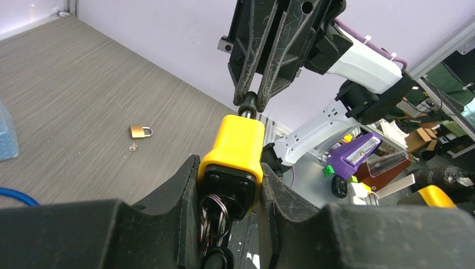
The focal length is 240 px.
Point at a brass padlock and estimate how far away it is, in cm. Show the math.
Position in the image: (137, 130)
Opposite edges: (131, 131), (152, 131)
Apparent size = 152 − 131 = 21 px
True size ≈ 5.5 cm
Distance from the camera = focal length × true size ÷ apparent size = 240 × 5.5 ÷ 21 = 62.9 cm
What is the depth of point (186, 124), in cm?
73.4
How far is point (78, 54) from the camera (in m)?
0.696
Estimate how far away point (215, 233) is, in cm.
11.4
